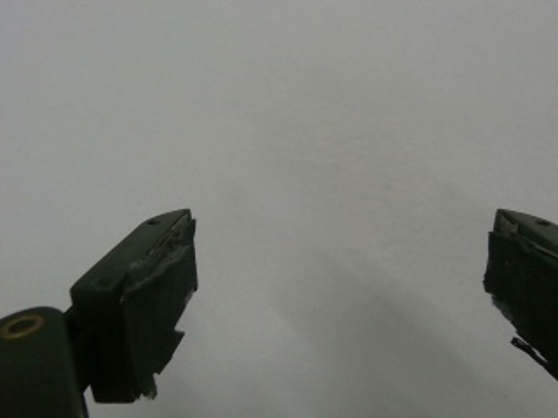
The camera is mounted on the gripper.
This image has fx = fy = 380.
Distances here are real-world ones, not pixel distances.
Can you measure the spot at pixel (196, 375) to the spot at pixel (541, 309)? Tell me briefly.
roughly 0.110 m

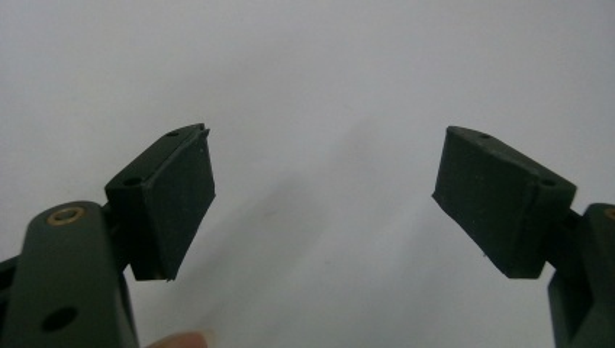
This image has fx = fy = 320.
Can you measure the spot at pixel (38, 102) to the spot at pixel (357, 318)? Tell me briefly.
roughly 0.166 m

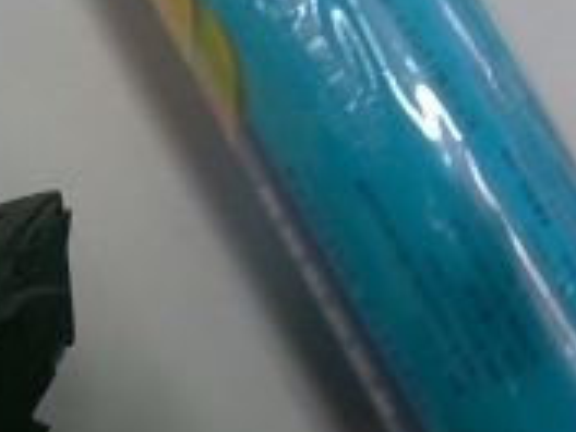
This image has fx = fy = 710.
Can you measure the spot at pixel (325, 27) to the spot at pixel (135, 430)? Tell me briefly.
roughly 0.095 m

